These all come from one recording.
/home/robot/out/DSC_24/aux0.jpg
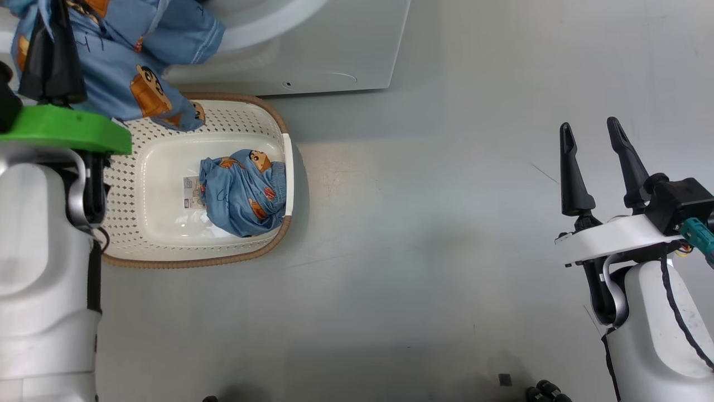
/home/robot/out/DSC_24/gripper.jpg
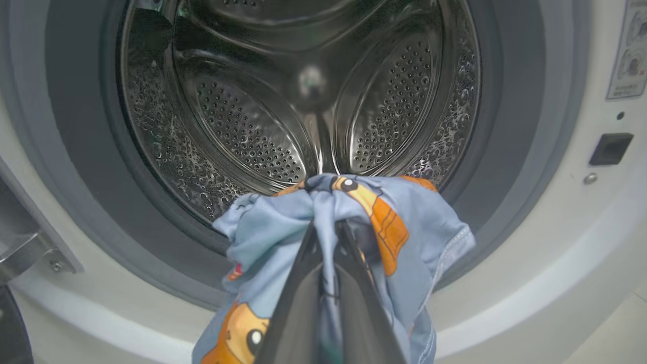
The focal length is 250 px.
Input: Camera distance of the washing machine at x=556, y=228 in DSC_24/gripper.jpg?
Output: 20.2 centimeters
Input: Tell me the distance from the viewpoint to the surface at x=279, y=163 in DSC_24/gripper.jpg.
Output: 54.1 centimeters
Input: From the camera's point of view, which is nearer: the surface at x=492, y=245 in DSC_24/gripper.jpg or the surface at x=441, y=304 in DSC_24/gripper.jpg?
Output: The surface at x=492, y=245 in DSC_24/gripper.jpg
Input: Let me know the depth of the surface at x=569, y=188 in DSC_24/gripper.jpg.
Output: 17.8 centimeters
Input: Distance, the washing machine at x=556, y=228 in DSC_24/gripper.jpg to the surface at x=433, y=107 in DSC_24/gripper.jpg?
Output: 32.6 centimeters
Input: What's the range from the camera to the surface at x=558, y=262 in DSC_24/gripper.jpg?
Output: 20.5 centimeters
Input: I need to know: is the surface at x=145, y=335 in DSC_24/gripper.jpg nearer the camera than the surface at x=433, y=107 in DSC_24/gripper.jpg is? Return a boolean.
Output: True
